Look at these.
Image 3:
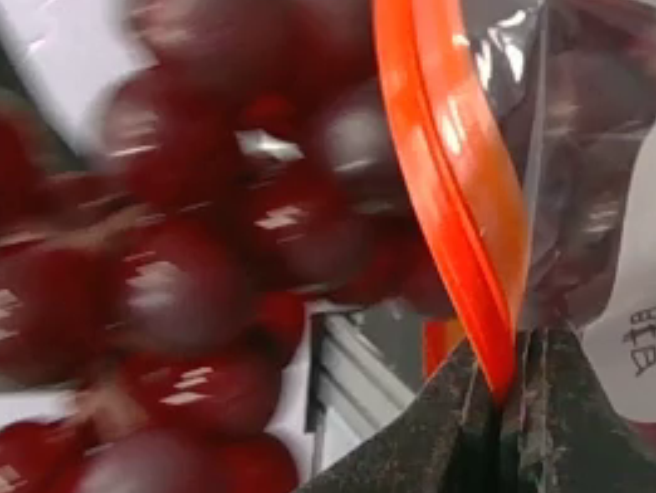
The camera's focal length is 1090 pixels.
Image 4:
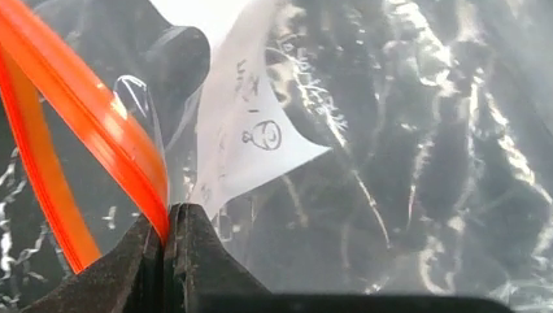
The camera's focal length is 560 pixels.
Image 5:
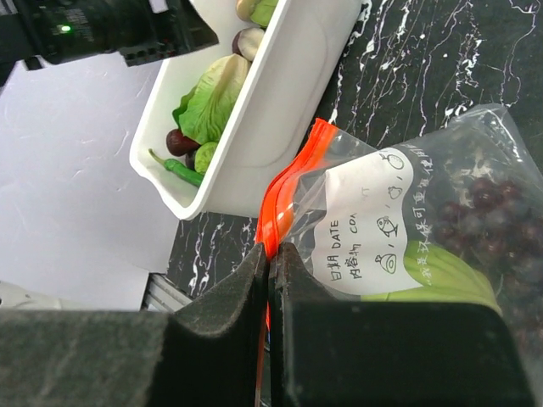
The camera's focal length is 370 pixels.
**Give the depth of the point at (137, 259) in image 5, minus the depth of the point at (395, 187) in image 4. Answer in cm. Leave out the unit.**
51.8

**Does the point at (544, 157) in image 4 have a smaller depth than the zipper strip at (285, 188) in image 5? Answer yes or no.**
No

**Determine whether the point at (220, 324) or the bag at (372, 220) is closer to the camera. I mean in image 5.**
point at (220, 324)

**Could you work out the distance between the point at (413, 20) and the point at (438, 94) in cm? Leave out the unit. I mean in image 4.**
4.0

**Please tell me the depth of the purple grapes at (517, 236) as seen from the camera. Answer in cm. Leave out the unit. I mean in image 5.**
26.4

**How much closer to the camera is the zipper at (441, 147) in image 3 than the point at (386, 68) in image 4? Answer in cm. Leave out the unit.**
17.9

